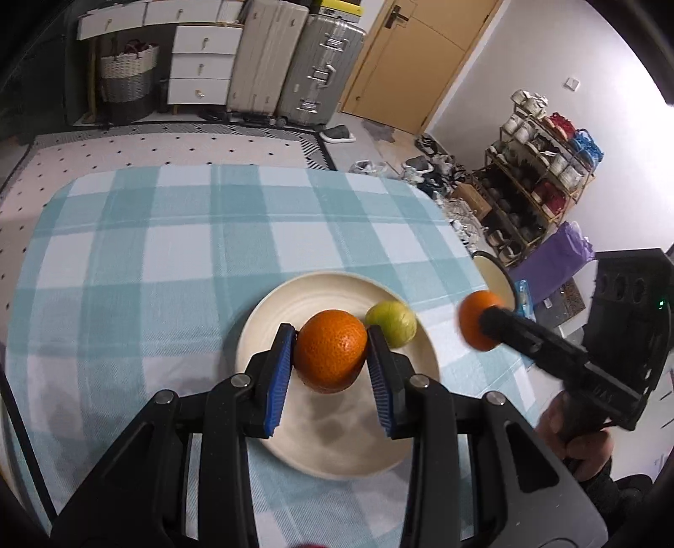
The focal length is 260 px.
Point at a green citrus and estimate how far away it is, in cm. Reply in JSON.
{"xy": [391, 323], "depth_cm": 27.2}
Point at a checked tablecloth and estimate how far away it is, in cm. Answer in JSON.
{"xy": [167, 253], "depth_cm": 27.7}
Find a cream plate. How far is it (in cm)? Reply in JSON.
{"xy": [269, 312], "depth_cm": 26.5}
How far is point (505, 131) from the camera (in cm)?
146.5
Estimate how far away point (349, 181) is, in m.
0.50
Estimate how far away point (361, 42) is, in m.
1.21
